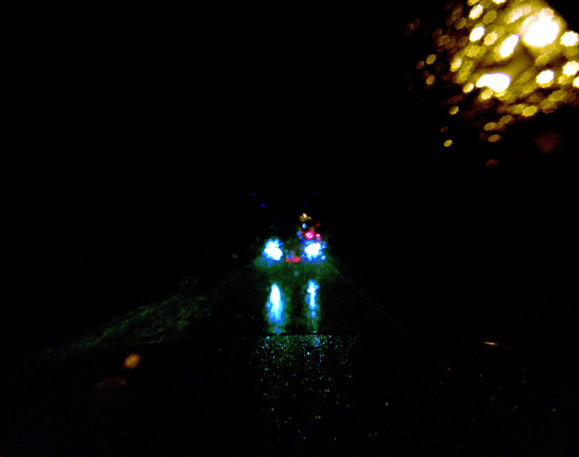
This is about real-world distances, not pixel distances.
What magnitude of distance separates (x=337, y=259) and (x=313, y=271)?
3.81 m

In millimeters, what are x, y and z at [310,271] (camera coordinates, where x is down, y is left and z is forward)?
(1644, -801, 8293)

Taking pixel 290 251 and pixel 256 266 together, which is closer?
pixel 290 251

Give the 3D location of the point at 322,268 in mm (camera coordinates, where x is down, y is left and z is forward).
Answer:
(1617, -1382, 8709)

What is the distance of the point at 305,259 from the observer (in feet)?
26.0

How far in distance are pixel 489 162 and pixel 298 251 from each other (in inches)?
426

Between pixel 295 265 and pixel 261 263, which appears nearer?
pixel 295 265

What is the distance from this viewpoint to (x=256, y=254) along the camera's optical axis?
13.9 meters

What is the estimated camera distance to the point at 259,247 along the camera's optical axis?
1884 centimetres

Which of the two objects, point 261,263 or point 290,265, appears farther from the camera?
point 261,263

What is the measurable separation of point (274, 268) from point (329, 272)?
2.13 m

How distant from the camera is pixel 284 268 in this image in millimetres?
7439

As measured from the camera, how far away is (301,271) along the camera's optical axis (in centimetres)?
805

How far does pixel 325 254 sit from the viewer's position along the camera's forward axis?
13.3 m

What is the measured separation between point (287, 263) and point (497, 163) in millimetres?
11697

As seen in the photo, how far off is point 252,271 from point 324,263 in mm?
3484

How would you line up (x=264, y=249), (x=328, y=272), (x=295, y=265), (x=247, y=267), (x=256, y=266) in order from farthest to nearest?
(x=264, y=249)
(x=256, y=266)
(x=247, y=267)
(x=328, y=272)
(x=295, y=265)

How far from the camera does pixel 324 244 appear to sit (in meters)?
22.6

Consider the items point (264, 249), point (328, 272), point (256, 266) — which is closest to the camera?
point (328, 272)

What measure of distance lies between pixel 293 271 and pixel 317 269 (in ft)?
4.03

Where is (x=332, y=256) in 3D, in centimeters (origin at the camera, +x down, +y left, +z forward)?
(158, -261, 1251)

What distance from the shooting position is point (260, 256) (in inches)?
508

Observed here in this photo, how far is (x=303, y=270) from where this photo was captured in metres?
7.89
